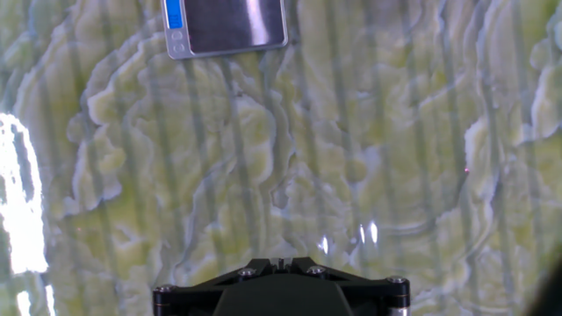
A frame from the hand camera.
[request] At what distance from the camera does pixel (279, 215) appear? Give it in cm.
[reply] 44.7 cm
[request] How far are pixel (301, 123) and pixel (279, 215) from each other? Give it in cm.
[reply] 10.6 cm
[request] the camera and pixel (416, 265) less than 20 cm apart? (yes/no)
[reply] No
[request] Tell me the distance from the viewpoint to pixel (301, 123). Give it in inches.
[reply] 17.3 in
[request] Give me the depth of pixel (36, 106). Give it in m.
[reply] 0.435 m
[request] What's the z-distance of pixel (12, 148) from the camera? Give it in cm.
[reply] 43.8 cm
